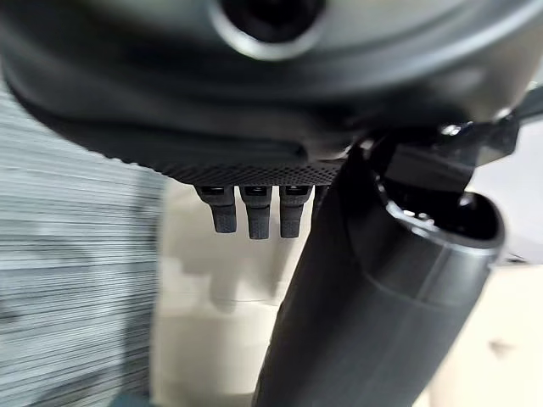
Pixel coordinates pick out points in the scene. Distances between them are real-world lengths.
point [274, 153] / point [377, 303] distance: 44 mm.
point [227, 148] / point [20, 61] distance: 43 mm.
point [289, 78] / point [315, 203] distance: 102 mm.
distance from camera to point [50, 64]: 49 mm.
